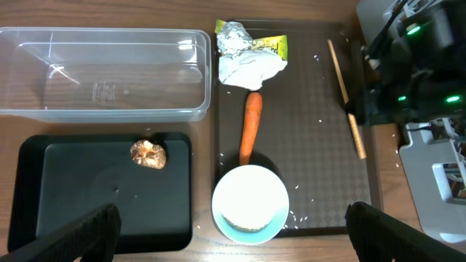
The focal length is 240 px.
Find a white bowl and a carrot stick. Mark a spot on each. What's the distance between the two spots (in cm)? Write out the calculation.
White bowl: pixel (250, 177), depth ≈ 38.3 cm
Carrot stick: pixel (253, 110), depth ≈ 41.5 cm
Offset across the image ≈ 11.1 cm
Depth offset = 41.5 − 38.3 = 3.2 cm
Total distance = √(offset across the image² + depth offset²) = √(11.1² + 3.2²) = 11.6 cm
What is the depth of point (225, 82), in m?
0.436
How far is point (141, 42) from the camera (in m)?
0.382
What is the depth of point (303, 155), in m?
0.432
